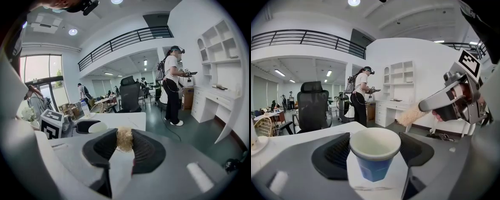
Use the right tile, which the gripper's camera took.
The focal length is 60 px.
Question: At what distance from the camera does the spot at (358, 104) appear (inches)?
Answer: Approximately 46.9 inches.

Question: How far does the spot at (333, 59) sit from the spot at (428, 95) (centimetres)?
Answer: Approximately 351.5 centimetres.

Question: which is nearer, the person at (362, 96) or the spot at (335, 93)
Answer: The person at (362, 96).

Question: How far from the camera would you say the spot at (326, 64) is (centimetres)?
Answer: Approximately 257.0 centimetres.

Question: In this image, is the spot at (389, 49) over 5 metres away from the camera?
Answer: No.

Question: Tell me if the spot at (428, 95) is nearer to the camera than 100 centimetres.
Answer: No.

